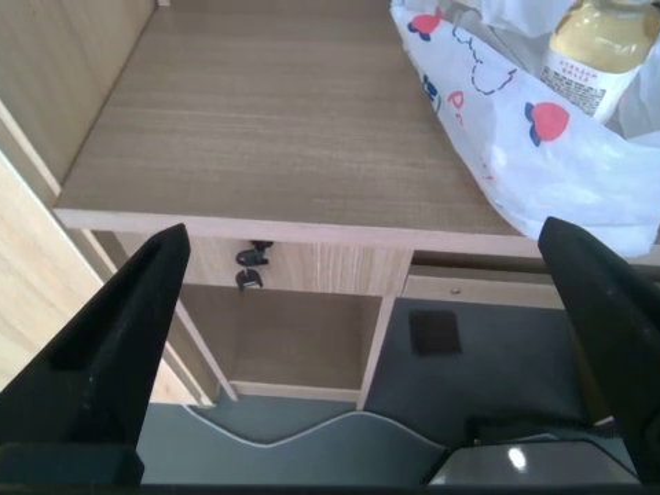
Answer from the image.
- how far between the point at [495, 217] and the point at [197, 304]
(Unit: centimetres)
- 44 cm
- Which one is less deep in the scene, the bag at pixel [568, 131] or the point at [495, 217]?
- the bag at pixel [568, 131]
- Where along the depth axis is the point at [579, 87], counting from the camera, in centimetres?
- 32 cm
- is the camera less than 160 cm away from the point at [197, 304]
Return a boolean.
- true
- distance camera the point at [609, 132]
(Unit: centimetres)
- 29 cm
